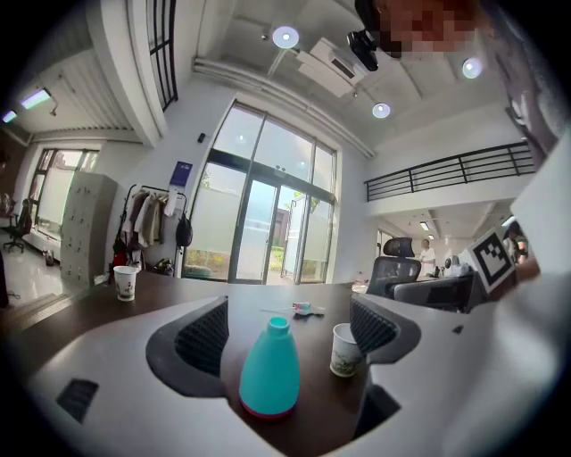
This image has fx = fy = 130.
- Who's farther from the camera here, the surface at (219, 152) or the surface at (285, 259)?
- For the surface at (219, 152) versus the surface at (285, 259), the deeper object is the surface at (285, 259).
- Does the camera see the surface at (166, 200) from a shorter distance than the surface at (214, 218)?
- Yes.
- Report the depth value at the surface at (221, 241).
- The surface at (221, 241) appears at a camera distance of 2.48 metres.
- How far does the surface at (265, 288) lie from the point of view of this shot?
- The camera sees the surface at (265, 288) at a depth of 0.65 metres.
- How far from the surface at (265, 288) is the surface at (219, 152)?
- A string stretched from the surface at (219, 152) to the surface at (265, 288) would measure 2.96 metres.
- Is the surface at (190, 283) less than 0.8 metres from the camera?
- Yes.
